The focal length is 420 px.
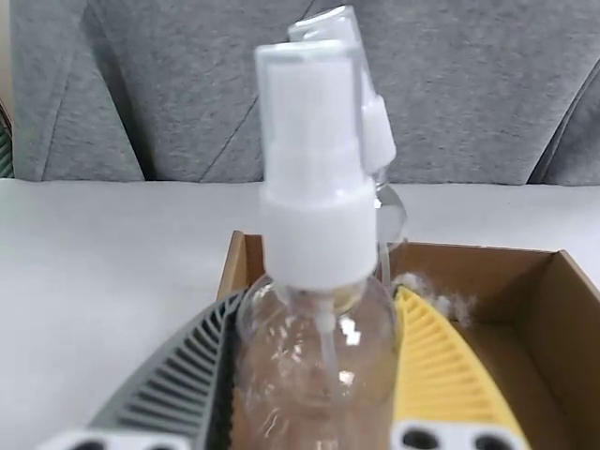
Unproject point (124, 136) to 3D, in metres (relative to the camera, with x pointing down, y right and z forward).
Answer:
(-0.087, -0.168, 0.404)

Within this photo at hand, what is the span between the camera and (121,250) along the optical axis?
339mm

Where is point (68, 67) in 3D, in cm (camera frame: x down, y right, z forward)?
(-13.4, -19.4, 35.6)

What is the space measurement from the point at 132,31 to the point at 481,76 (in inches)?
11.66

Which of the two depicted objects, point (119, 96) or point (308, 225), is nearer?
point (308, 225)

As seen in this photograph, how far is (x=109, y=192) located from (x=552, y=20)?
420 millimetres

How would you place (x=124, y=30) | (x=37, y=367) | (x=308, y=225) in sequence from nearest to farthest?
(x=308, y=225)
(x=37, y=367)
(x=124, y=30)

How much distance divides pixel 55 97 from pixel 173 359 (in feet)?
1.179

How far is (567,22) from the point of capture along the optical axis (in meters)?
0.351

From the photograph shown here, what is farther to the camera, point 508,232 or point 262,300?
point 508,232

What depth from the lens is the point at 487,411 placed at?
8.4 centimetres

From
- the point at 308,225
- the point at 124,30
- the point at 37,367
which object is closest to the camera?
the point at 308,225

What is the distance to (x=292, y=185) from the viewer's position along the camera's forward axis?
3.45 inches

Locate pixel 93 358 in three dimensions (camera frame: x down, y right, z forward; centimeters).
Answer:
(8.0, -12.7, 26.0)

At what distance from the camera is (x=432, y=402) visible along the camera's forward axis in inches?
3.46

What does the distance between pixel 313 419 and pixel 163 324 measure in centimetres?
19.9

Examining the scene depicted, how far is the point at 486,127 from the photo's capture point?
0.405 m

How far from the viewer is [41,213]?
0.375 m

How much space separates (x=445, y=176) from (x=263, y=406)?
37.6 centimetres

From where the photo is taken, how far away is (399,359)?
0.104 metres

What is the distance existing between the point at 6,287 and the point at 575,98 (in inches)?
19.75

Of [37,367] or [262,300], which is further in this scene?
[37,367]

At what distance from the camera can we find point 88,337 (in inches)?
10.66
